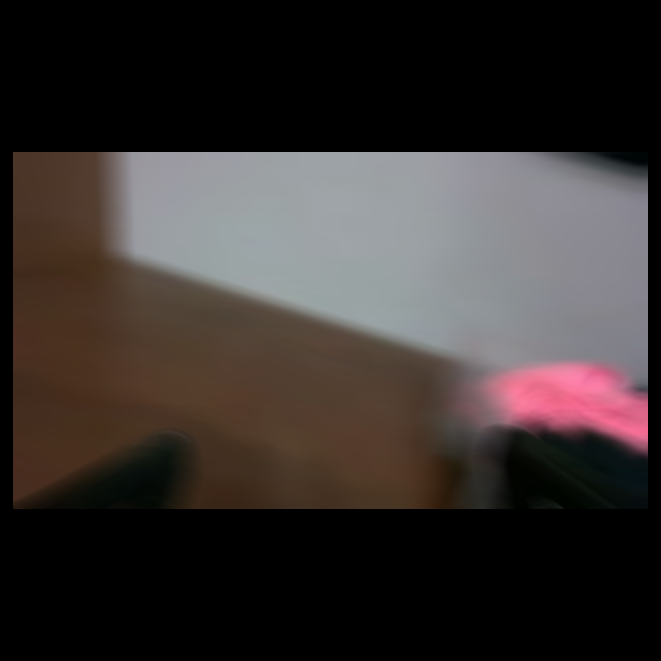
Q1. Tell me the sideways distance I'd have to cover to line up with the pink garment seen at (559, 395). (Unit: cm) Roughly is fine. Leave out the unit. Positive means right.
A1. +22

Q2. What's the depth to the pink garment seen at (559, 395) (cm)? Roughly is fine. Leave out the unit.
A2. 31

